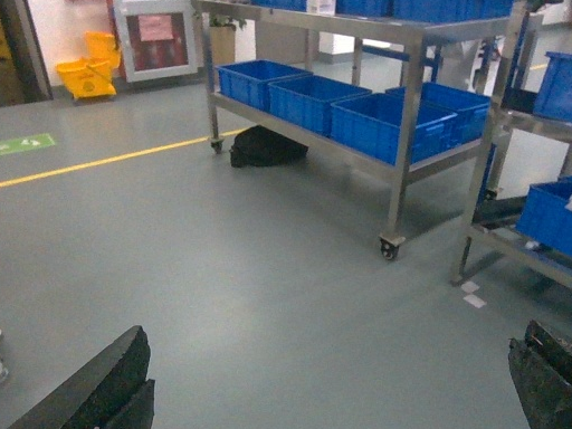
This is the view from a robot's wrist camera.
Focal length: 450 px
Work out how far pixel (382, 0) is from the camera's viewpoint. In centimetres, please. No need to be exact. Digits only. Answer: 182
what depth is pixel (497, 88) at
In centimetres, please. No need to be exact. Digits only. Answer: 134
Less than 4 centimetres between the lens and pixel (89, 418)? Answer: No
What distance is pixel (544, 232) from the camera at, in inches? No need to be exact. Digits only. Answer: 58
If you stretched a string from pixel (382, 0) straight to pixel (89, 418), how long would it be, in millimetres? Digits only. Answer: 2002
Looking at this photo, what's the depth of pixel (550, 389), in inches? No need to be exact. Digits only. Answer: 3
